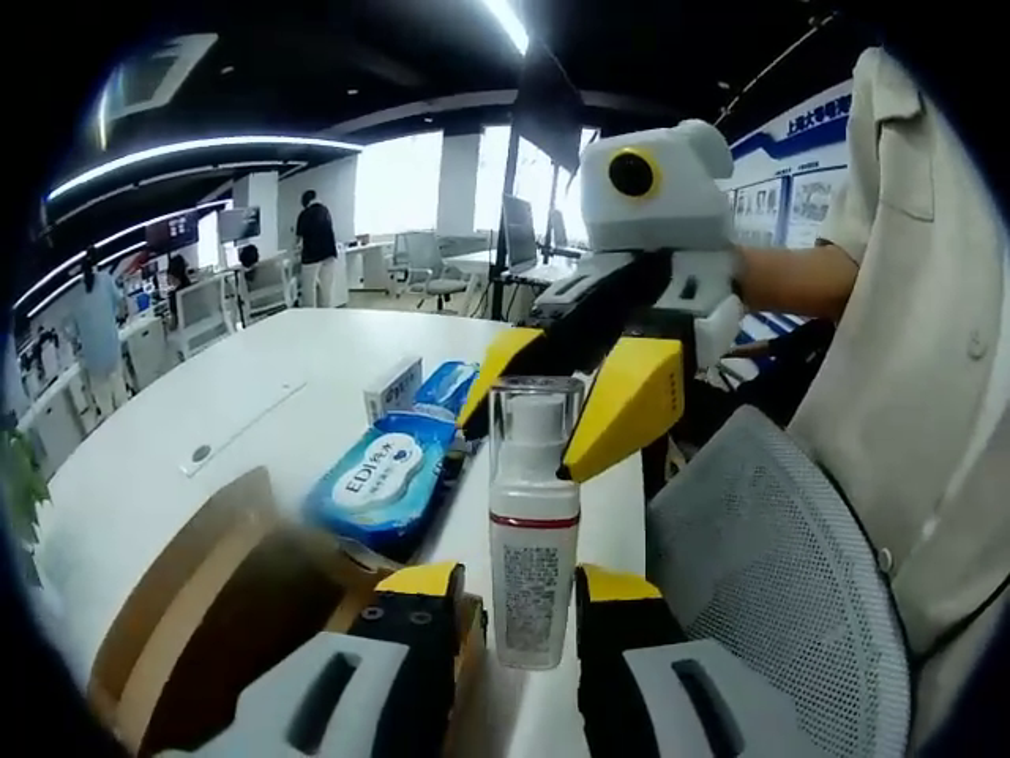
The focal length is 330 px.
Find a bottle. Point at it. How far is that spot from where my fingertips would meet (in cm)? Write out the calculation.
Where the fingertips would meet: at (514, 539), depth ≈ 12.4 cm
Bottle: at (534, 409), depth ≈ 9.0 cm
Ahead = object depth − fingertip depth = 9.0 − 12.4 = -3.4 cm
Right of the fingertips ≈ 0.6 cm
Down from the fingertips ≈ -5.1 cm
Distance = √(ahead² + right² + down²) = √((-3.4)² + 0.6² + (-5.1)²) = 6.2 cm
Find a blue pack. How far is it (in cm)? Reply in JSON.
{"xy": [373, 498], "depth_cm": 26.5}
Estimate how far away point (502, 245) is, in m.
0.929
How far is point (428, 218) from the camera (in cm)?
400.7
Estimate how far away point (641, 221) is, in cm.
13.1
